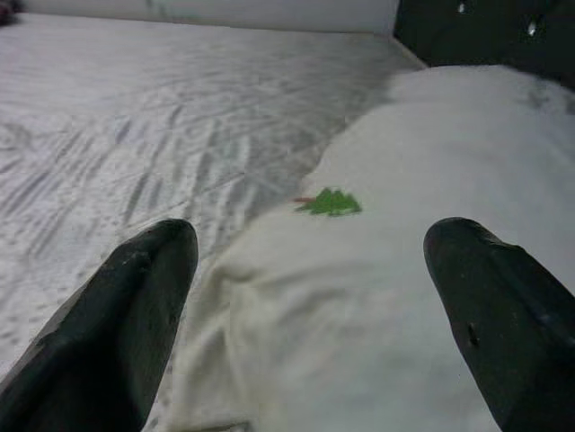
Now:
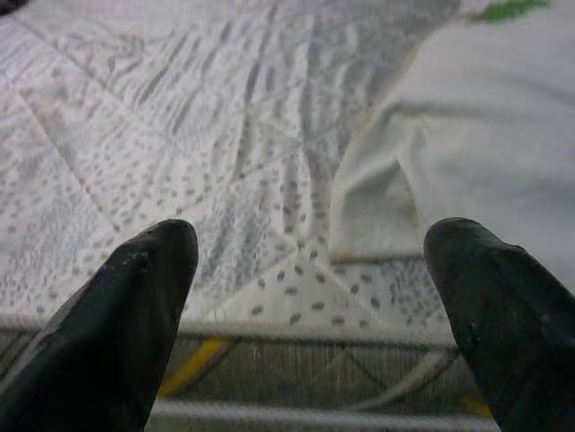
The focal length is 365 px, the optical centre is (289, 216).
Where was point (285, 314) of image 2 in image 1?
out of view
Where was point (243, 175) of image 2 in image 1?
hidden
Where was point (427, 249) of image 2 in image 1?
on the gripper
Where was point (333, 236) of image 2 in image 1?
[174, 400]
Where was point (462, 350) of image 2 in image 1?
on the gripper
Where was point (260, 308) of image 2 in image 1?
out of view
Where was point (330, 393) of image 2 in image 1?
out of view
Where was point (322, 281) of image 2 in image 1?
out of view
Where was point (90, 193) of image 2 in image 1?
out of view
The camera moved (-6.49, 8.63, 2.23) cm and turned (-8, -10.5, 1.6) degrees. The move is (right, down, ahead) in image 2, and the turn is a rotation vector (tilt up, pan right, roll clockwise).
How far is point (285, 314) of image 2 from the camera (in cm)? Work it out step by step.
Match in image 1: out of view, so can't triangulate
Depth by eye ≈ 25.0 cm
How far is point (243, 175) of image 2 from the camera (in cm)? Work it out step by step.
Match in image 1: hidden, so can't triangulate
Depth by eye ≈ 35.1 cm
